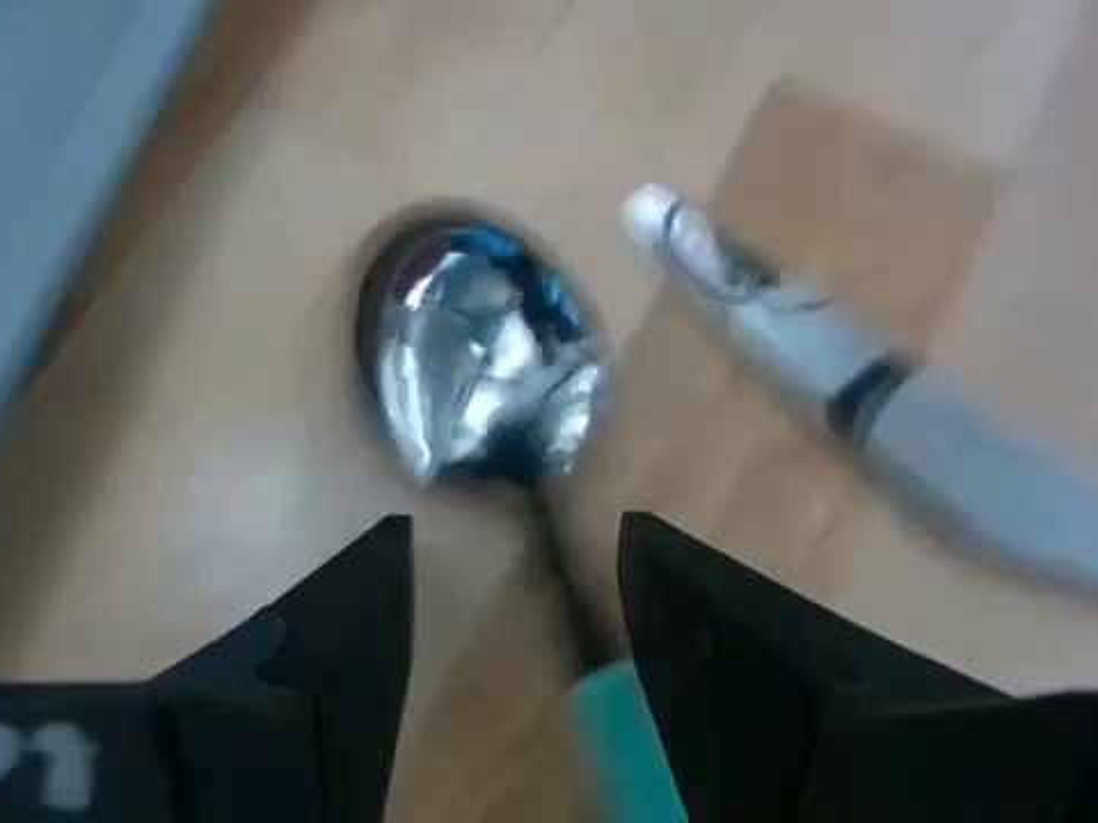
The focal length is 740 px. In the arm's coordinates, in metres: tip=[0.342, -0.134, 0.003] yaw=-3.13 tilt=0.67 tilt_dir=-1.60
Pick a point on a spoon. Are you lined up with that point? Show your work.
Spoon: at (474, 376)
Spot straight below the gripper: (513, 562)
Gap right in the picture ≈ -0.008 m
Gap up in the picture ≈ 0.028 m
Picture right, in the arm's axes = (cos(yaw), sin(yaw)) = (cos(-3.13), sin(-3.13)) = (-1.000, -0.012)
Picture up, in the arm's axes = (-sin(yaw), cos(yaw)) = (0.012, -1.000)
Move = gap right * picture right + gap up * picture up = -0.008 * (-1.000, -0.012) + 0.028 * (0.012, -1.000) = (0.008, -0.028) m
Goal = tip + move = (0.342, -0.134) + (0.008, -0.028) = (0.350, -0.162) m
Distance to move = sqrt(0.008^2 + (-0.028)^2) = 0.029 m
Lined up (within 0.02 m)? 0.029 >= 0.02, so no
